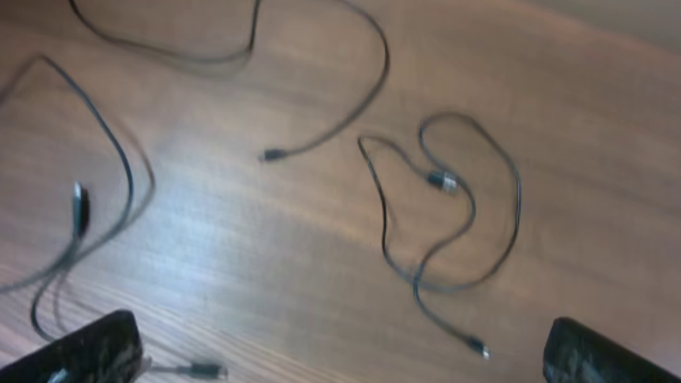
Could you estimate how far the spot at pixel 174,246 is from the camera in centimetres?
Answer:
40.9 cm
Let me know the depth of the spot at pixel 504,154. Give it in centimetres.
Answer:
47.0 cm
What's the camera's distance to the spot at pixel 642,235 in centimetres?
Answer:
45.3 cm
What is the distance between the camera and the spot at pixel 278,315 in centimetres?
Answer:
39.7 cm
